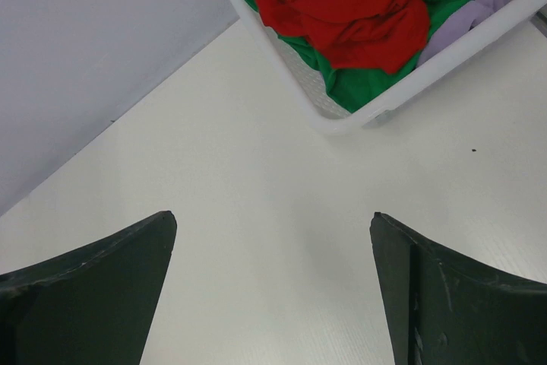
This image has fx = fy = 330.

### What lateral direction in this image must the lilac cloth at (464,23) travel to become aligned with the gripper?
Left

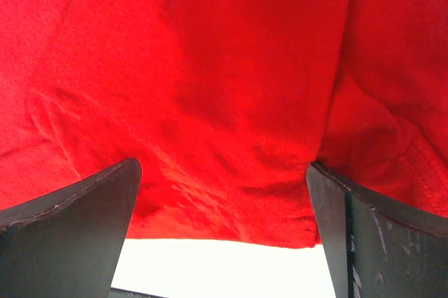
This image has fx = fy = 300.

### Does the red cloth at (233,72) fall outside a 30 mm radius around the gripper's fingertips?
Yes

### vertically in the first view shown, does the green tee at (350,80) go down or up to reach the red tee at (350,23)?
Up

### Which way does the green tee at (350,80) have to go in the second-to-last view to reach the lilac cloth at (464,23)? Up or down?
Up

